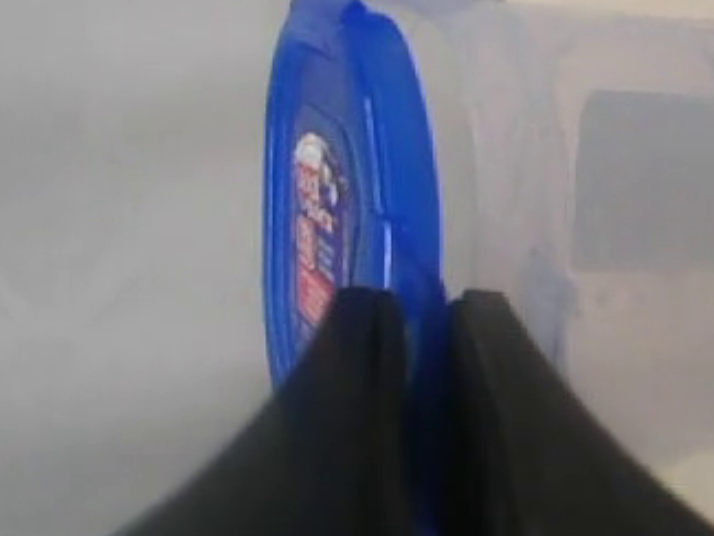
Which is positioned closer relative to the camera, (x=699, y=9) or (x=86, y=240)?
(x=699, y=9)

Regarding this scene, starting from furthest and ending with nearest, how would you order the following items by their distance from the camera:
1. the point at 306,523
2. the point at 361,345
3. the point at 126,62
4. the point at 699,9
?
the point at 126,62 > the point at 699,9 > the point at 361,345 > the point at 306,523

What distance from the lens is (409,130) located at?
0.418 ft

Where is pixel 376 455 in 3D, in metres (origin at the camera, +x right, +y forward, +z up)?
(0.002, 0.086, -0.014)

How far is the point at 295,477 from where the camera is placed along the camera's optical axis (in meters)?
0.081

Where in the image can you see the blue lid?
(348, 95)

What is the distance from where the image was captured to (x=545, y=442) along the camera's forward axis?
0.087m

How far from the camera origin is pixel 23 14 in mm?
489

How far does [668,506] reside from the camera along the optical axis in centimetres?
7.8

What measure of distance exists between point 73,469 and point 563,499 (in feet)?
1.581

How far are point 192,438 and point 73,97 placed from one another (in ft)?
0.563

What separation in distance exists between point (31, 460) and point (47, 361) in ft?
0.150

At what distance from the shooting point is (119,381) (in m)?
0.529

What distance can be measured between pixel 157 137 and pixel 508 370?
43.0cm

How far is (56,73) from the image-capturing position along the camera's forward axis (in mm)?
496

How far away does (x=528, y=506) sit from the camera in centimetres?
7.7

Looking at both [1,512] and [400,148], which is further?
[1,512]

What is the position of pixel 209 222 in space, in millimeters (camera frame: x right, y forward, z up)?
(-70, 523, 22)
